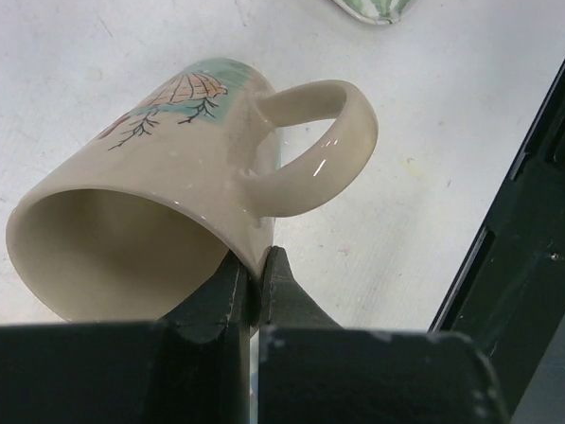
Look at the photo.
Q1. Out of pixel (39, 176) and pixel (309, 68), which is closer in?
A1. pixel (39, 176)

Q2. What margin of depth does pixel (478, 48) have over pixel (18, 245)? (Unit: cm) Digits only.
A2. 22.3

Q3. does the camera sit more than 20 centimeters from pixel (347, 72)
A3. yes

Q4. Which of these two is further from the camera: pixel (58, 254), pixel (484, 348)?
A4. pixel (484, 348)

